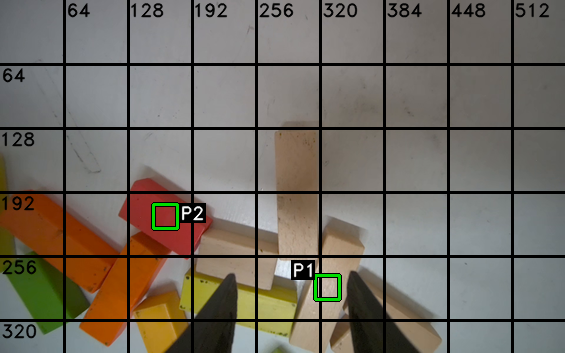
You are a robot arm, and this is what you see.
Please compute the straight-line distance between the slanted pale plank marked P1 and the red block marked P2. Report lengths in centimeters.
13.5

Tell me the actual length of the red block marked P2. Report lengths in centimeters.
6.0

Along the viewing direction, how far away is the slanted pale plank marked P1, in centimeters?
15.9

